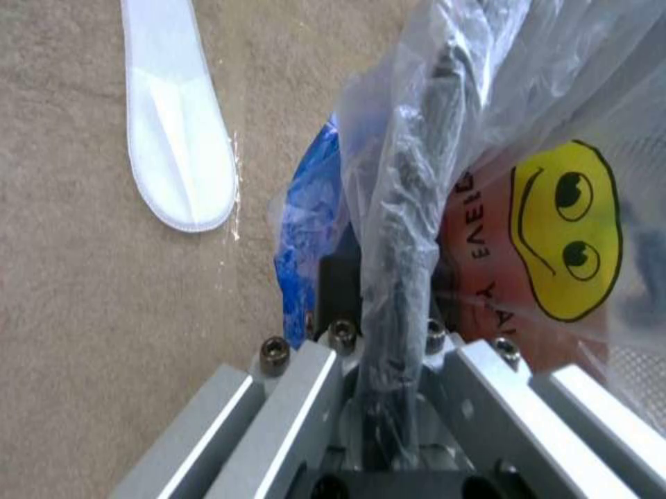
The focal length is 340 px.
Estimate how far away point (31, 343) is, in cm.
26.6
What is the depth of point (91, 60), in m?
0.355
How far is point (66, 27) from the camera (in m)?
0.351
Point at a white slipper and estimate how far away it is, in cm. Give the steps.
Position in the image: (177, 132)
Edges: (126, 122), (218, 105)
Apparent span = √((218 − 126)² + (122 − 105)²) = 94 px
Real span ≈ 10.3 cm
Distance = focal length × real span / apparent span = 340 × 10.3 / 94 = 37.3 cm
